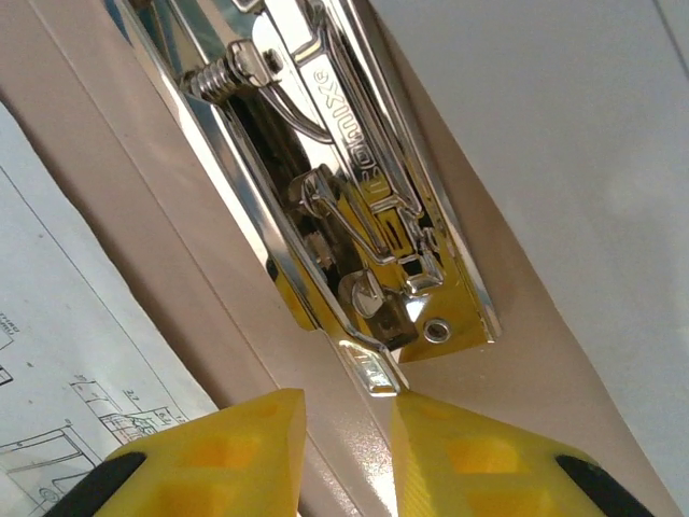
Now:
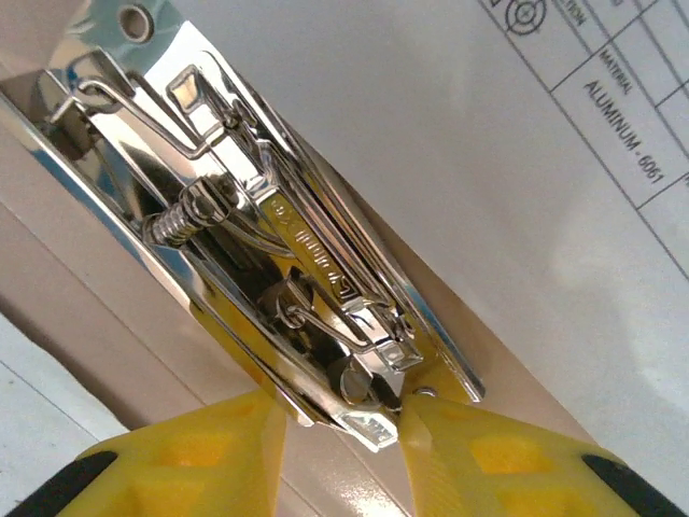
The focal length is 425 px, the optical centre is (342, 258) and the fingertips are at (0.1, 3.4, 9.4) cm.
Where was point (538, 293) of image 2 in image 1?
[585, 220]
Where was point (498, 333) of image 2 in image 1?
[532, 259]
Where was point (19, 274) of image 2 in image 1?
[62, 122]
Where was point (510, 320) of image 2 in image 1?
[548, 246]
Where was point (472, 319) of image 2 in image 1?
[505, 239]
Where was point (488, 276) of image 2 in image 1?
[534, 192]
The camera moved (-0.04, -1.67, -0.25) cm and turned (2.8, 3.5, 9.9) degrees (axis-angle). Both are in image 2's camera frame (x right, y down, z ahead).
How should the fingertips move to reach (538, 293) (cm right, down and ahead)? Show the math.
In image 1: (585, 220)
Lens distortion: small
Without the rotation = (585, 220) rotated by (-2.8, -3.5, -9.9) degrees = (543, 204)
Parallax in y = 204 − 293 = -89 px
Pixels from centre = 204 − 258 = -54 px
Depth = (focal length × move down − pixels from centre × move ahead) / parallax = (425 × (-1.67) − (-54) × (-0.25)) / (-89) = (-709.75 − 13.5) / (-89) = -723.25 / (-89) = 8.1 cm
Right of the camera = (x − centre x) × depth / focal length = (538 − 342) × 8.1 / 425 = 3.7 cm
Down from the camera = (y − centre y) × depth / focal length = (293 − 258) × 8.1 / 425 = 0.7 cm
Offset = (right, down, depth) − fingertips = (3.7, 0.7, 8.1) − (0.1, 3.4, 9.4) = (3.6, -2.7, -1.3) cm
If I closed now, would that point be between the fingertips? no
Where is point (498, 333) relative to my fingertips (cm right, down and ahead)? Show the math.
In image 1: (532, 259)
Lens distortion: small
Without the rotation = (532, 259) rotated by (-2.8, -3.5, -9.9) degrees = (501, 250)
Parallax in y = 250 − 333 = -83 px
Pixels from centre = 250 − 258 = -8 px
Depth = (focal length × move down − pixels from centre × move ahead) / parallax = (425 × (-1.67) − (-8) × (-0.25)) / (-83) = (-709.75 − 2) / (-83) = -711.75 / (-83) = 8.6 cm
Right of the camera = (x − centre x) × depth / focal length = (498 − 342) × 8.6 / 425 = 3.2 cm
Down from the camera = (y − centre y) × depth / focal length = (333 − 258) × 8.6 / 425 = 1.5 cm
Offset = (right, down, depth) − fingertips = (3.2, 1.5, 8.6) − (0.1, 3.4, 9.4) = (3.1, -1.9, -0.8) cm
If I closed now, would that point be between the fingertips? no
